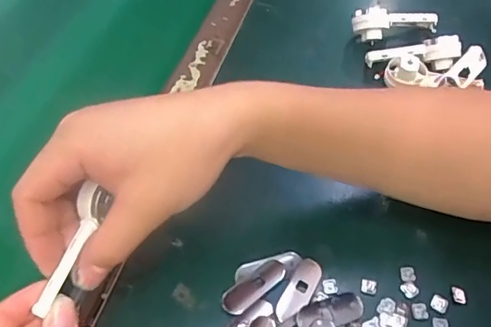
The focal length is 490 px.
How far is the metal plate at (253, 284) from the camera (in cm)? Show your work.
Endpoints: (223, 310), (282, 264)
Physical size ~ 5.4 cm
Size in pixels = sqrt((282 - 223)**2 + (310 - 264)**2) = 75 px
Depth = focal length * physical size / size in pixels = 490 * 5.4 / 75 = 35.3 cm
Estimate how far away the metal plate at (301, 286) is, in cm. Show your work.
Endpoints: (312, 260), (281, 323)
Physical size ~ 5.0 cm
Size in pixels = sqrt((312 - 281)**2 + (323 - 260)**2) = 70 px
Depth = focal length * physical size / size in pixels = 490 * 5.0 / 70 = 35.0 cm
